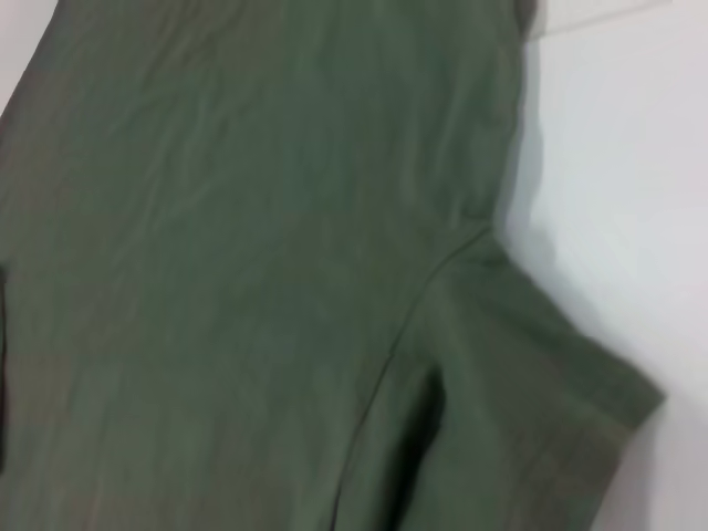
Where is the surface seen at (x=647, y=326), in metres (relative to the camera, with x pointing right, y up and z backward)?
(0.108, -0.022, -0.255)

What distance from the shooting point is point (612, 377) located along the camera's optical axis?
0.25 m

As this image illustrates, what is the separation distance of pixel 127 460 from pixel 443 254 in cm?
19.7

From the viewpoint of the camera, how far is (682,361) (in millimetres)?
245

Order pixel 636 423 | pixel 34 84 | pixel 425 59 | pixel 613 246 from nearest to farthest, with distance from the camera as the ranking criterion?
pixel 636 423, pixel 613 246, pixel 425 59, pixel 34 84

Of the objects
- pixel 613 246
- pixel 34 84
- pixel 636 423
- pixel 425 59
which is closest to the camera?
pixel 636 423

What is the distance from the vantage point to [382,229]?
0.34 m

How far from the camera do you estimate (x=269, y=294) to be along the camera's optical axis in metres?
0.36

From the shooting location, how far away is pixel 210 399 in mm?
343

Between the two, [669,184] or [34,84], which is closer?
[669,184]

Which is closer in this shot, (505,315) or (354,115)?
(505,315)

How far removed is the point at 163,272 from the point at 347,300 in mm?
143

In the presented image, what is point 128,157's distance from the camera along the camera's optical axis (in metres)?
0.49

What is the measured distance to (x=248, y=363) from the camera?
1.119 ft

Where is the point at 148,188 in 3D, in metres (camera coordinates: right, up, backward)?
(-0.145, 0.055, -0.463)

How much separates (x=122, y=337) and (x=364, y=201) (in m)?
0.17

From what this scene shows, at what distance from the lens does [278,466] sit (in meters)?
0.30

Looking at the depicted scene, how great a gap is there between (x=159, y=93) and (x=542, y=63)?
0.993 ft

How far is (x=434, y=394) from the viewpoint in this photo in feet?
0.93

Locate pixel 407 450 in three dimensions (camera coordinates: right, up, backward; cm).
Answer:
(2.0, -7.5, -27.7)

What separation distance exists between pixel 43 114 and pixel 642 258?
1.752 feet

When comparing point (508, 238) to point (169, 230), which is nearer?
point (508, 238)

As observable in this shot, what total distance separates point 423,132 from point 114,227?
0.23 m
